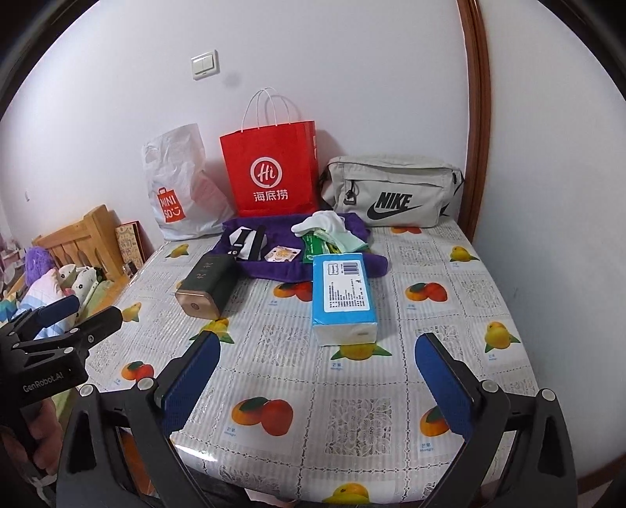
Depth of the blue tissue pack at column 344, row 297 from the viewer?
344 mm
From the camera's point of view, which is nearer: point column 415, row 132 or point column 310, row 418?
point column 310, row 418
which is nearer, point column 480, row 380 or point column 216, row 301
point column 480, row 380
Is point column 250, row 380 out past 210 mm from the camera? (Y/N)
Y
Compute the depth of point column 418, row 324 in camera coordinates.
360 mm
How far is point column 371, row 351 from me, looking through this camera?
330 mm
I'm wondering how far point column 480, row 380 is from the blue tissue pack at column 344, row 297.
242 mm
